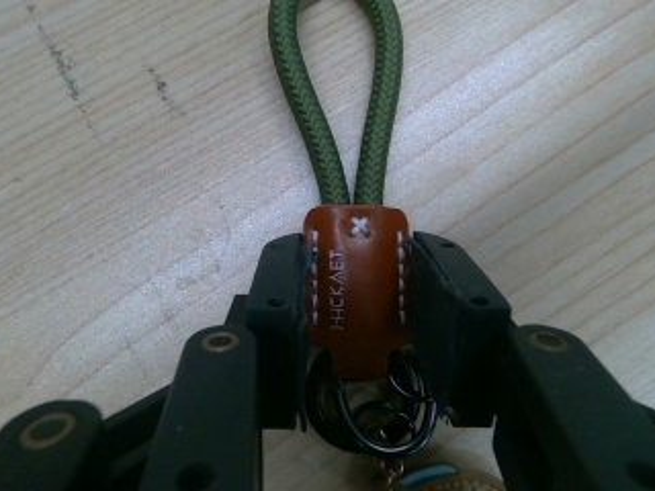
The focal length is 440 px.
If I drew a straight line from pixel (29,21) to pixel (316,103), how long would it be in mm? The 3D distance between pixel (29,21) and pixel (316,103) comes to 83 millimeters.
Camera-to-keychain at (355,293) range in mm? Seen from the camera, the keychain at (355,293) lies at a depth of 85 millimeters.
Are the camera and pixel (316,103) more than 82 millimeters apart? Yes
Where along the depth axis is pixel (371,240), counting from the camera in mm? Pixel (371,240) has a depth from the camera of 85 millimeters.
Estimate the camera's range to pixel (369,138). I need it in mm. Pixel (369,138) appears at a camera distance of 97 millimeters.
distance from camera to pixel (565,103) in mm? The distance between the lens and pixel (565,103) is 116 millimeters.
